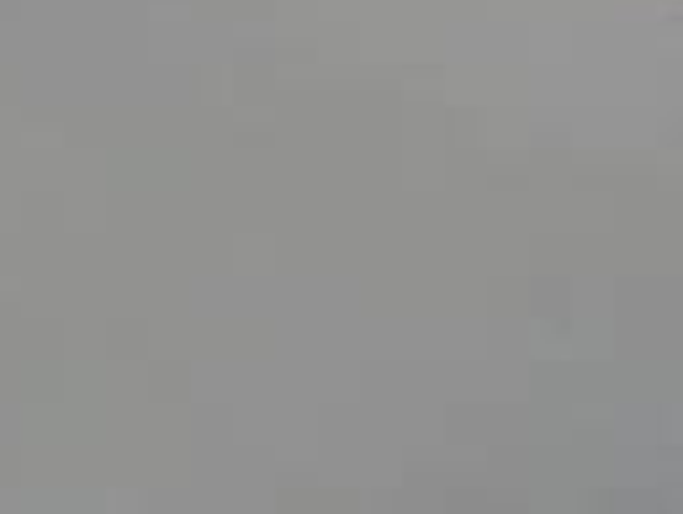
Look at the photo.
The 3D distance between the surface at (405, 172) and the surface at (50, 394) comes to 11.8 cm.
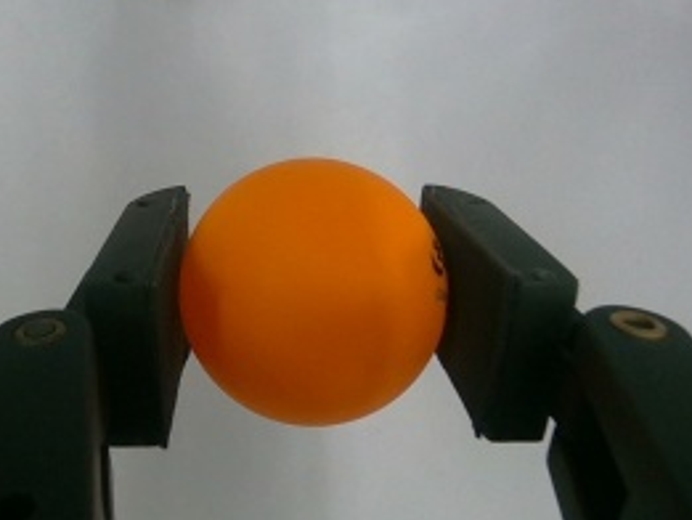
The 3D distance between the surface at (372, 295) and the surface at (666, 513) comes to 4.3 cm.
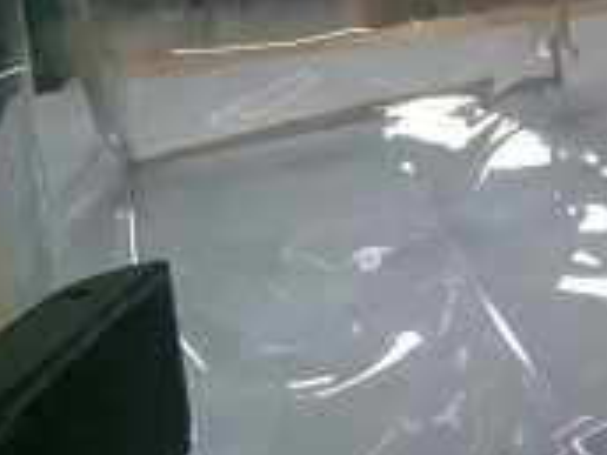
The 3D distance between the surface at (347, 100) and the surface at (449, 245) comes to 13.2 cm.
